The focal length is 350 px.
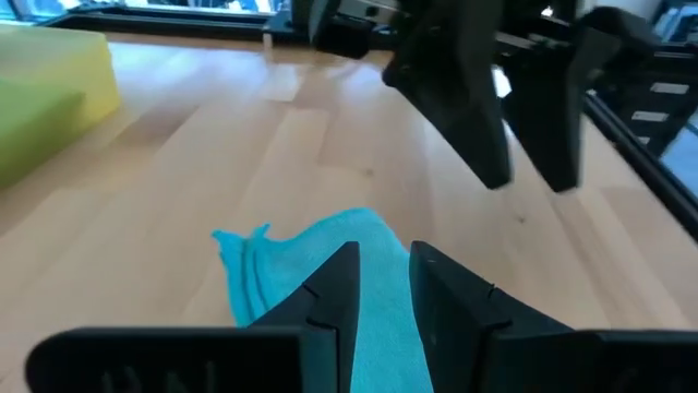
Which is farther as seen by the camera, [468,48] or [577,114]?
[577,114]

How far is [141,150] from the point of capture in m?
0.310

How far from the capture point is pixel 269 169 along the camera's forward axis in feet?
0.966

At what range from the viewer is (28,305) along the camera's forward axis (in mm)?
191

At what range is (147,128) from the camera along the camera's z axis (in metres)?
0.340

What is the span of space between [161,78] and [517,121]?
415mm

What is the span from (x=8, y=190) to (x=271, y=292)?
0.231 meters

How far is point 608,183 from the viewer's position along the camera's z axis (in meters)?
0.298

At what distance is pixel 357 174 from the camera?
0.967ft

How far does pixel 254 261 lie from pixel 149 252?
0.071 m

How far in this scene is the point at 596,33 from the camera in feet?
0.584

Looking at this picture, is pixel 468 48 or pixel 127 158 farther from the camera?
pixel 127 158

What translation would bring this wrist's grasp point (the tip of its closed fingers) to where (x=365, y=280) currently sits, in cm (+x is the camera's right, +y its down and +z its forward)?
(-0.2, 2.7, 9.5)

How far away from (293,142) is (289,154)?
0.021m

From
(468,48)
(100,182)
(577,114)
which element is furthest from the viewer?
(100,182)

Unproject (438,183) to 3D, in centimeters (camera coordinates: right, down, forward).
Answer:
(7.1, -1.3, 28.8)

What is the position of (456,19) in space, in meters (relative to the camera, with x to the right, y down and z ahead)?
(0.044, -0.075, 0.146)

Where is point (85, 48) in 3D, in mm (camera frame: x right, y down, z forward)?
(-243, -138, 318)

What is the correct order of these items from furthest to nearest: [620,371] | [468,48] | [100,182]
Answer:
[100,182]
[468,48]
[620,371]

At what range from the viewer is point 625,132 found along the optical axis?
36.2 cm

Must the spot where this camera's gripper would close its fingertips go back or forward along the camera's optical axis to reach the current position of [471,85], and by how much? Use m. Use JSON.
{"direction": "forward", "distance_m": 0.046}

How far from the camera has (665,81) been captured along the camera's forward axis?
0.505 m

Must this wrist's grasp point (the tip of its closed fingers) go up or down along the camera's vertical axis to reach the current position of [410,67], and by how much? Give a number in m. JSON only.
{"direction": "up", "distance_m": 0.084}

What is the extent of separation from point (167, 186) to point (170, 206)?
0.027 meters

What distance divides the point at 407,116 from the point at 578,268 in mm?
220

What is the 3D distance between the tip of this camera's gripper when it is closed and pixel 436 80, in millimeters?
106
